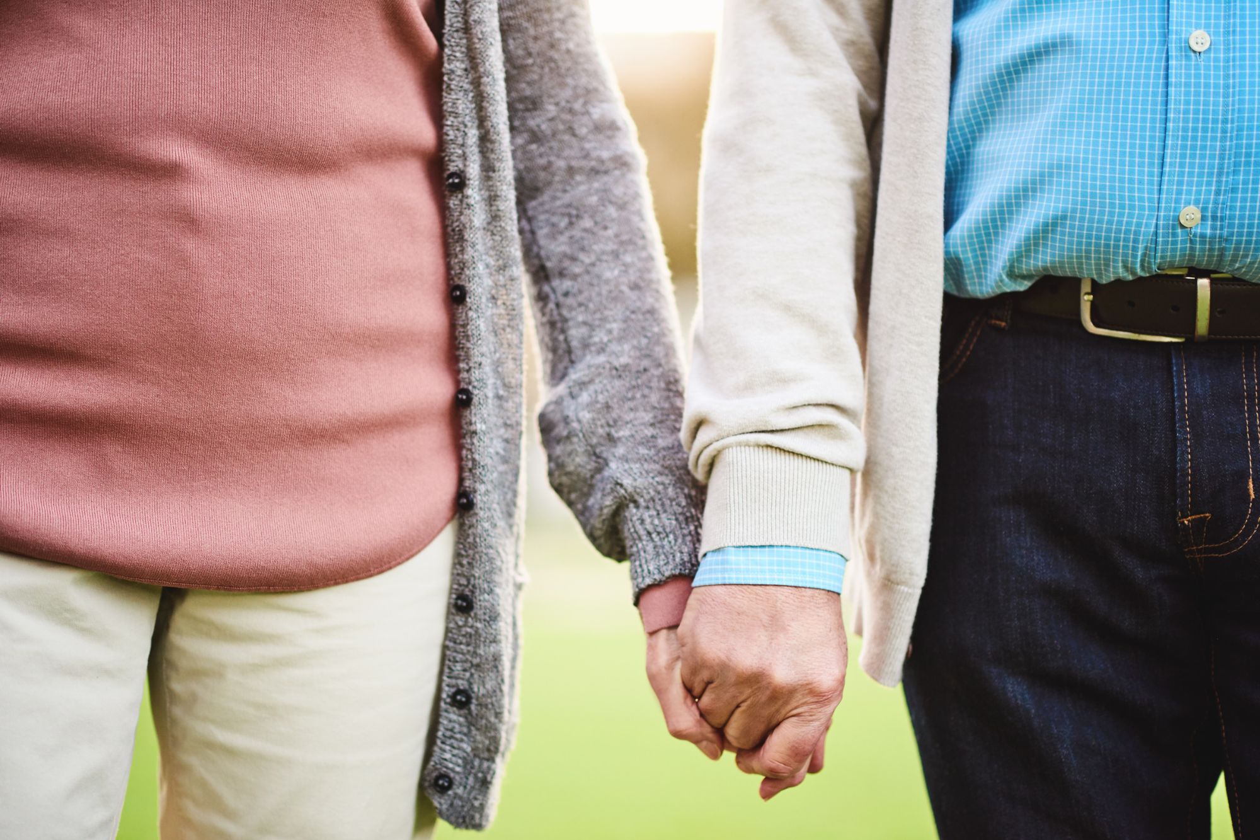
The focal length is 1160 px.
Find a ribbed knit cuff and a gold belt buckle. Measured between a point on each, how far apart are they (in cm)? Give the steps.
Ribbed knit cuff: at (776, 501), depth ~ 71.1 cm
Gold belt buckle: at (1146, 337), depth ~ 69.4 cm
Difference in the image plane ~ 24.2 cm
Depth difference = 71.1 - 69.4 = 1.7 cm
Distance = sqrt(difference in the image plane**2 + depth difference**2) = sqrt(24.2**2 + 1.7**2) = 24.3 cm
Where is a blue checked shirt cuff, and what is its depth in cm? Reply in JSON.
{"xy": [771, 566], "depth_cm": 70.5}
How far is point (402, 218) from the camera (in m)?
0.755
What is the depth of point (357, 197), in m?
0.720
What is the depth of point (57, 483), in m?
0.651
